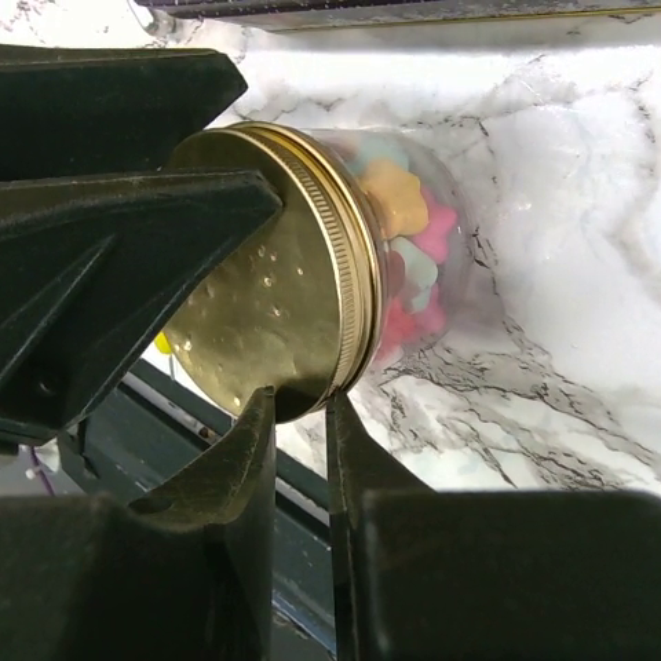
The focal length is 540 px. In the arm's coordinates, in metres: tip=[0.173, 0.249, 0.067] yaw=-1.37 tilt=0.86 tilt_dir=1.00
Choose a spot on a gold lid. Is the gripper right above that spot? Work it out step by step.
Gold lid: pixel (287, 313)
Spot straight below the gripper: (417, 348)
Error right in the image ~ -0.002 m
Error up in the image ~ 0.027 m
Image right, in the arm's axes = (cos(yaw), sin(yaw)) = (cos(-1.37), sin(-1.37)) = (0.199, -0.980)
Image up, in the arm's axes = (-sin(yaw), cos(yaw)) = (0.980, 0.199)
Move = error right * image right + error up * image up = -0.002 * (0.199, -0.980) + 0.027 * (0.980, 0.199) = (0.026, 0.007) m
New position = tip + move = (0.173, 0.249) + (0.026, 0.007) = (0.199, 0.256) m
Distance to move = sqrt(0.026**2 + 0.007**2) = 0.027 m
Lined up (within 0.02 m)? 0.027 >= 0.02, so no
